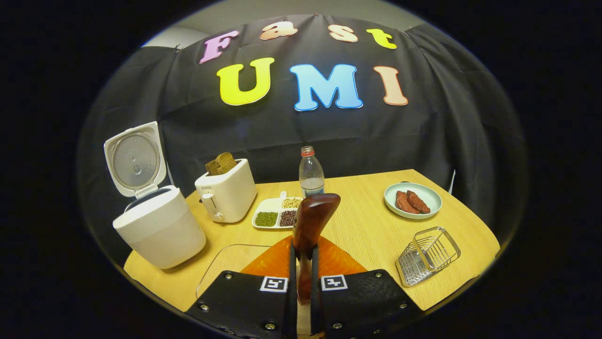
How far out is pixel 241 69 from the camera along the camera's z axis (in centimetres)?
58.8

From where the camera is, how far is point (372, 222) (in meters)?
0.354

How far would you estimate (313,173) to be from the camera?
0.352 meters

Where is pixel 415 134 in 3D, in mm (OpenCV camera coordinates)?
(654, -244, 661)

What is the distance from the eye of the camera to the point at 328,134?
70.9cm

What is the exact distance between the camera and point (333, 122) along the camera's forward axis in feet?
2.261

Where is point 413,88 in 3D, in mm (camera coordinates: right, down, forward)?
(672, -567, 579)

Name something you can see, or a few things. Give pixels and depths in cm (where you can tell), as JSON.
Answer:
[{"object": "wooden spoon", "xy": [313, 214], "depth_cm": 9.1}, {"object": "plastic bottle", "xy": [311, 177], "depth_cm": 35.3}, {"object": "clear container", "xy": [225, 263]}, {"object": "cooker", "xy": [157, 229]}, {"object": "wire chopstick holder", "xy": [428, 256]}, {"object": "wooden table", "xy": [367, 230], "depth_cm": 32.9}]

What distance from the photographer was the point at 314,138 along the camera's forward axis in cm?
71.9

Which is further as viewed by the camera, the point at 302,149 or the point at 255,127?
the point at 255,127

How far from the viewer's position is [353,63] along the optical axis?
0.581 m

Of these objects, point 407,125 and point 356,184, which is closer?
point 356,184

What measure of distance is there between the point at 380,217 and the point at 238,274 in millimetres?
404

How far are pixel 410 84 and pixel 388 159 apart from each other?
56.8 centimetres

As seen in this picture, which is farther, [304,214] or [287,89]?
[287,89]

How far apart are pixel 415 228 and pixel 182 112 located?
120.9 cm

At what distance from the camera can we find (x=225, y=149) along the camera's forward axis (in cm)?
74.0

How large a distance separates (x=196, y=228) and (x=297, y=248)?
307mm
